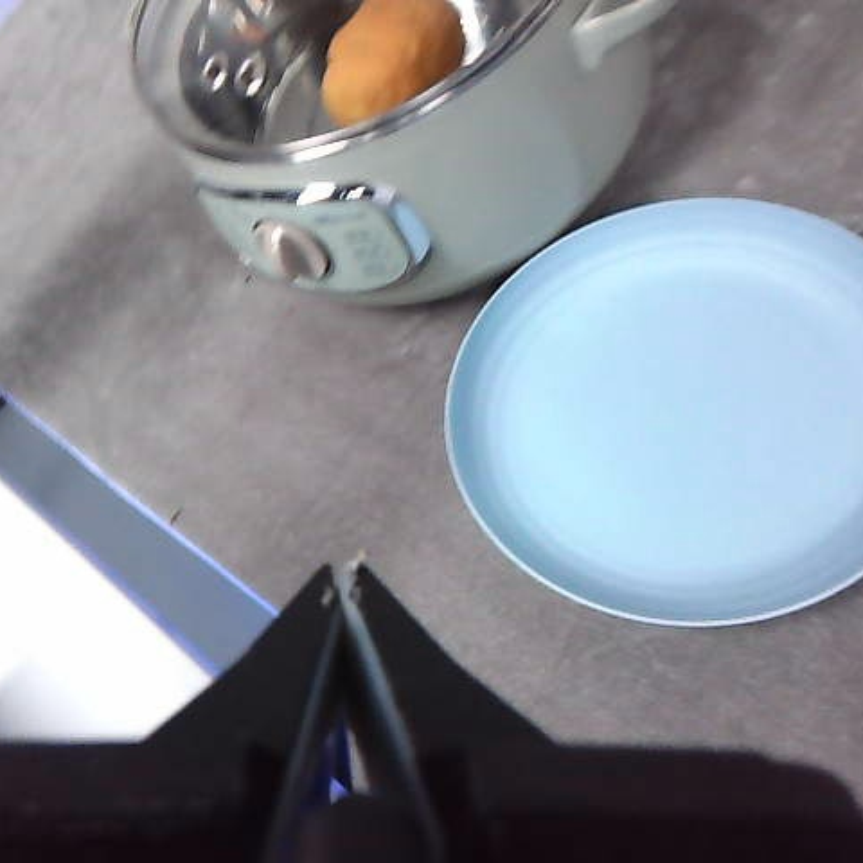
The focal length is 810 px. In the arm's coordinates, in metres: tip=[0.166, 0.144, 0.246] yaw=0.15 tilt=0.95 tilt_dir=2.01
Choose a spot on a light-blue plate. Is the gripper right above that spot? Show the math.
Light-blue plate: at (675, 409)
Where the gripper would land: (556, 770)
Error right in the picture: about 0.073 m
Error up in the picture: about 0.146 m
Picture right, in the arm's axes = (cos(yaw), sin(yaw)) = (cos(0.15), sin(0.15)) = (0.989, 0.149)
Picture up, in the arm's axes = (-sin(yaw), cos(yaw)) = (-0.149, 0.989)
Move = error right * picture right + error up * picture up = 0.073 * (0.989, 0.149) + 0.146 * (-0.149, 0.989) = (0.050, 0.155) m
Target = tip + move = (0.166, 0.144) + (0.050, 0.155) = (0.216, 0.299) m
Distance to move = sqrt(0.050^2 + 0.155^2) = 0.163 m
Lined up (within 0.02 m)? 0.163 >= 0.02, so no
